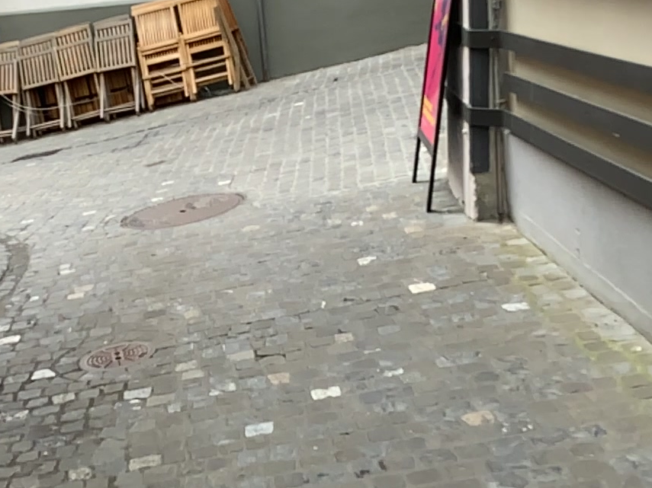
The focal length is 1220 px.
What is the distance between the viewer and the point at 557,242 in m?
5.00

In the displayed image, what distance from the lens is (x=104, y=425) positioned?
409cm

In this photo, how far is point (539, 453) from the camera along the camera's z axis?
3.41 metres

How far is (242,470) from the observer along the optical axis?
3.59 meters

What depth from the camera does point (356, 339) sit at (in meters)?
4.50

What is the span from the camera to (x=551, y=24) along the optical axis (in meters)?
4.73

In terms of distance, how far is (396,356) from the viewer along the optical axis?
428 cm
